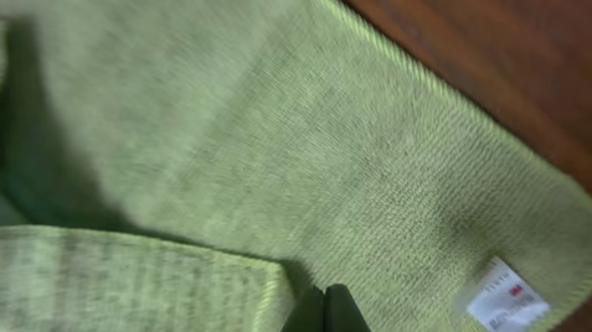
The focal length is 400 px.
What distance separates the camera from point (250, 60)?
164 millimetres

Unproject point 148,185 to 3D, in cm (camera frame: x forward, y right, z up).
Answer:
(18.0, -6.4, -0.8)

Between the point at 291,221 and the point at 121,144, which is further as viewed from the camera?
the point at 121,144

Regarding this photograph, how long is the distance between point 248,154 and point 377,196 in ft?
0.179

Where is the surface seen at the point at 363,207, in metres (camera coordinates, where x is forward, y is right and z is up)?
(0.151, 0.026, -0.016)

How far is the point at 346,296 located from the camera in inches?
3.38

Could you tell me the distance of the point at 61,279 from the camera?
0.543 ft

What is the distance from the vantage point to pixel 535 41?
0.433 ft

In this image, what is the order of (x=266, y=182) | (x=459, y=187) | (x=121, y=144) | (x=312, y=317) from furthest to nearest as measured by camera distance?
(x=121, y=144)
(x=266, y=182)
(x=459, y=187)
(x=312, y=317)

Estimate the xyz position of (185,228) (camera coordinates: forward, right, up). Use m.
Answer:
(0.174, -0.047, -0.027)

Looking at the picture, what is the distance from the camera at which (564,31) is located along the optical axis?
0.129 metres

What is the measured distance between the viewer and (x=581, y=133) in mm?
128

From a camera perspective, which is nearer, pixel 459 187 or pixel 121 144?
pixel 459 187

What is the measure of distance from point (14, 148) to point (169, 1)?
0.344 feet

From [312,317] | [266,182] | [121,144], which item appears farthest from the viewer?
[121,144]

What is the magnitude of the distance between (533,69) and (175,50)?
13.9 cm

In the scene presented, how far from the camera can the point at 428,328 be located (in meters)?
0.145

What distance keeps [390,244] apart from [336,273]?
24 millimetres

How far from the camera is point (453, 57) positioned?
5.52 inches

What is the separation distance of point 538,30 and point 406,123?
5.3cm

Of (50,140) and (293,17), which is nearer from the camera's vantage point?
(293,17)

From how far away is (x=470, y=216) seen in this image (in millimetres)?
140
